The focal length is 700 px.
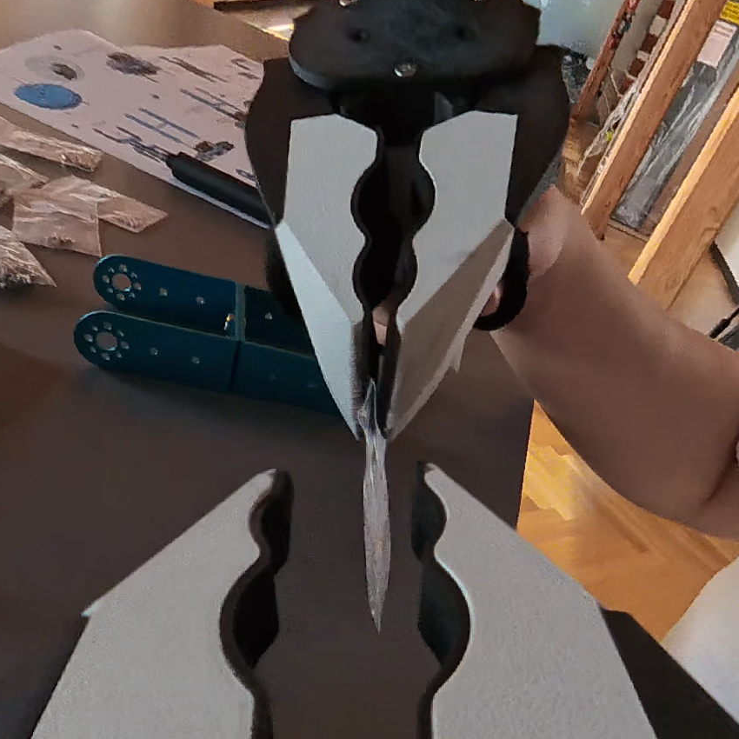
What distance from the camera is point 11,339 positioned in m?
0.30

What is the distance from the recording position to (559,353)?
1.131 ft

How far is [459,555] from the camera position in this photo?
102 millimetres

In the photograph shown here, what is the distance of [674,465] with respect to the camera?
373 millimetres

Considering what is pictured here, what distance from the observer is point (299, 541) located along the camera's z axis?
246mm

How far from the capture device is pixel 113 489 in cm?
24.1

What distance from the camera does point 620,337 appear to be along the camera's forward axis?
0.34m

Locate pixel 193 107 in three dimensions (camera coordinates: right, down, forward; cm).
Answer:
(-14.0, -19.5, 61.6)

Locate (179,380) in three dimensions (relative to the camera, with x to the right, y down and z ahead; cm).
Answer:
(-8.2, 0.7, 30.8)

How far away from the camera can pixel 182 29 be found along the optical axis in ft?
2.94

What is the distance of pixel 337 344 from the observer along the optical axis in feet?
0.56
